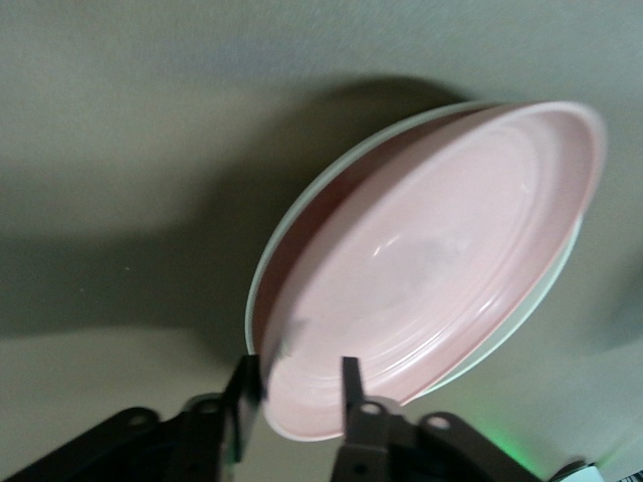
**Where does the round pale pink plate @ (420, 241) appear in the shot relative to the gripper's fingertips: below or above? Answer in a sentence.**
In the shot, the round pale pink plate @ (420, 241) is above the gripper's fingertips.

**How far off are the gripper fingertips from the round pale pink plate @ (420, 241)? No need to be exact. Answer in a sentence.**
It measures 88 mm.

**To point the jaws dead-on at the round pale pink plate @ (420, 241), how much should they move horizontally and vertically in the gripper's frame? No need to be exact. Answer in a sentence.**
You'd move 56 mm right and 62 mm up.

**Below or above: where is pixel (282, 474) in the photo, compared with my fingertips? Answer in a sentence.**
Pixel (282, 474) appears below the fingertips in the photo.

